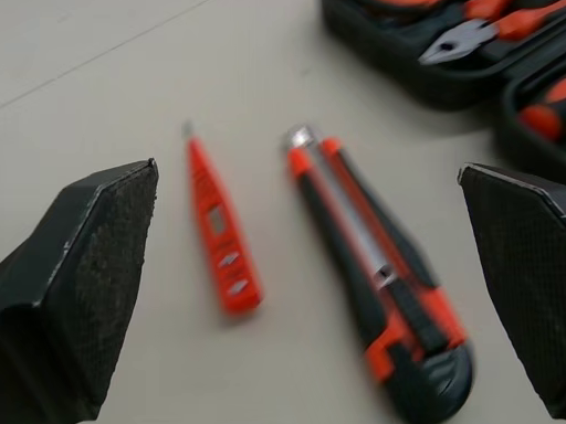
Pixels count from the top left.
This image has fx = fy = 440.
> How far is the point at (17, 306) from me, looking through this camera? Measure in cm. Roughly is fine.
6 centimeters.
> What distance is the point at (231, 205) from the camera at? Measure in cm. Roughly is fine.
23 centimeters.
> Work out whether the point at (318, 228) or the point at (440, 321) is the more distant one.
The point at (318, 228).
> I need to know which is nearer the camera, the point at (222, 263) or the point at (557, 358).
The point at (557, 358).
